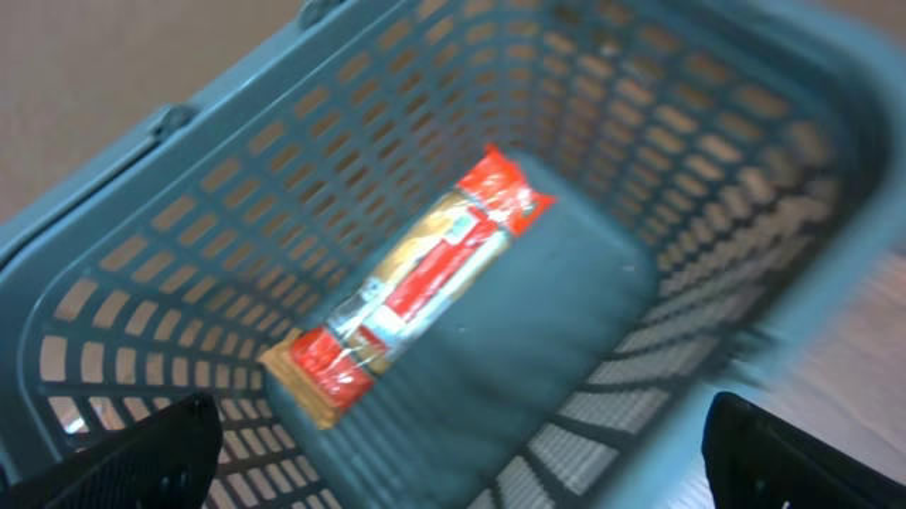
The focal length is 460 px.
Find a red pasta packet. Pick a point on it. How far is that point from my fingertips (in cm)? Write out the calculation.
Where the fingertips would meet: pixel (450, 418), depth ~ 9.5 cm
Red pasta packet: pixel (329, 362), depth ~ 40.9 cm
Ahead = object depth - fingertip depth = 40.9 - 9.5 = 31.4 cm
Right of the fingertips ~ -11.1 cm
Down from the fingertips ~ 6.2 cm
Total distance = sqrt(ahead**2 + right**2 + down**2) = sqrt(31.4**2 + (-11.1)**2 + 6.2**2) = 33.9 cm
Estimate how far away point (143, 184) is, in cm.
25.0
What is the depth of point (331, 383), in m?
0.406
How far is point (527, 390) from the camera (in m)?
0.420
